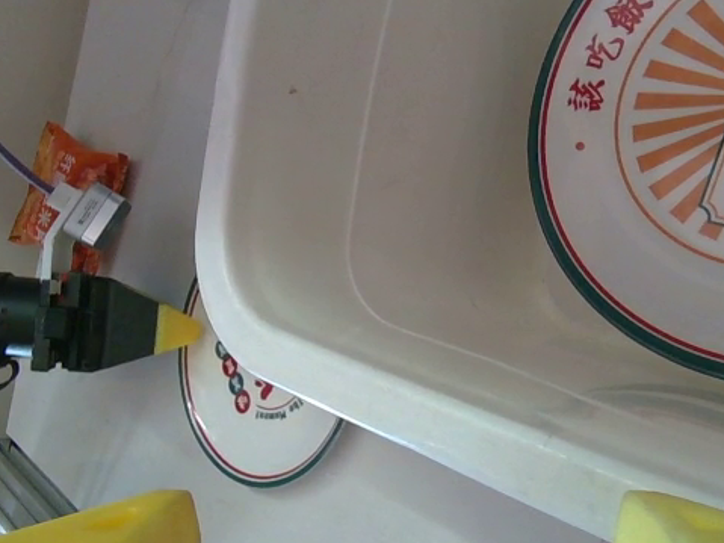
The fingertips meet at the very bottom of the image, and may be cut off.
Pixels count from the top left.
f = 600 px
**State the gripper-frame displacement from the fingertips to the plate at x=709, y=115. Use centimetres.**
right 10.6, up 4.0, forward 14.7

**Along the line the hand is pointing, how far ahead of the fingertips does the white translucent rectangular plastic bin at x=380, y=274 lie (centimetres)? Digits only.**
11.9

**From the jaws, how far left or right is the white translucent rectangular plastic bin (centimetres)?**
left 0.9

